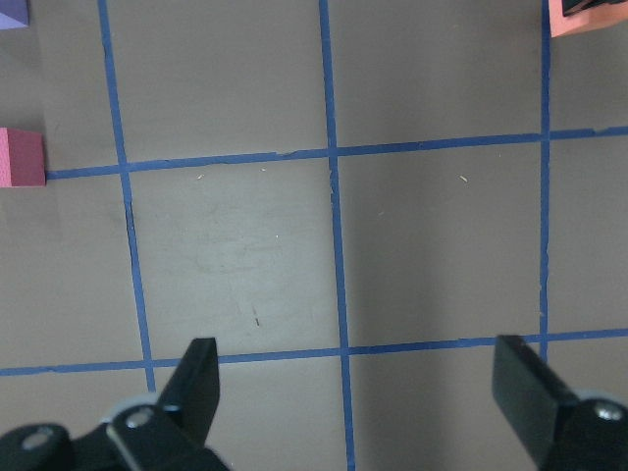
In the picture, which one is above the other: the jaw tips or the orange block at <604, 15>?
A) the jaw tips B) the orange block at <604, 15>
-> B
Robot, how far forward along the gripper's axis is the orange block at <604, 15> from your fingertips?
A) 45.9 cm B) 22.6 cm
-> B
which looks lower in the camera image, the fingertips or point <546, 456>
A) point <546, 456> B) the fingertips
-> A
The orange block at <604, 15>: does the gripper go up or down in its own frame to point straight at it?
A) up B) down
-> A
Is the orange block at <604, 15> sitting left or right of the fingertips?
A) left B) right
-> B
